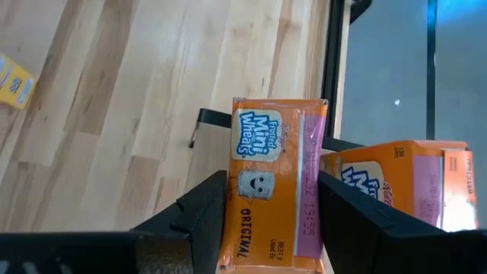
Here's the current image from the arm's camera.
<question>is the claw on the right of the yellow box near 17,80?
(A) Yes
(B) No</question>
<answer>(A) Yes</answer>
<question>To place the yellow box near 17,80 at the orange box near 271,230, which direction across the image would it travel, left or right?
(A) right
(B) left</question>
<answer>(A) right</answer>
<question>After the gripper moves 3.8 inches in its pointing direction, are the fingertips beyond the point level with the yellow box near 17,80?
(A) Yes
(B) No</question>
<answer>(B) No</answer>
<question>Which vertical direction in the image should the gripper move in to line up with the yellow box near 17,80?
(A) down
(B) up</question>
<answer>(B) up</answer>
